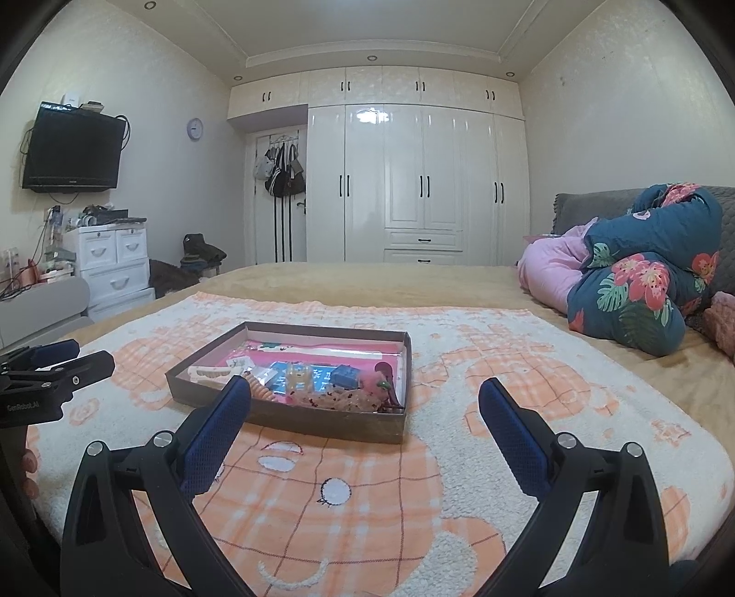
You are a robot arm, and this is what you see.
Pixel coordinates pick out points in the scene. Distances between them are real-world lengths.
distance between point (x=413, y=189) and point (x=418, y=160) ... 0.3 meters.
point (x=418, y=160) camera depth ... 2.5 meters.
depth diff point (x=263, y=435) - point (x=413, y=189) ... -2.3 meters.
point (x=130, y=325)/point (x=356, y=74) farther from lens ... Point (x=356, y=74).
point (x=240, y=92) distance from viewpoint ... 2.4 meters.
